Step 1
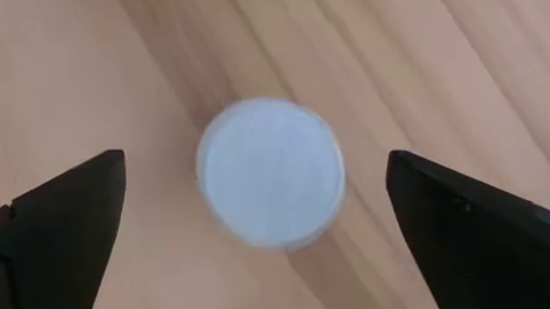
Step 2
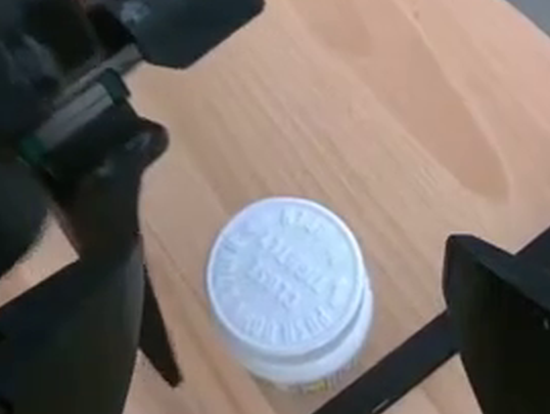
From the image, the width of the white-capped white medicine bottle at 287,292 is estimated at 4.4 cm.
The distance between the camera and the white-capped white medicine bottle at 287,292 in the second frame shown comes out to 18.0 cm.
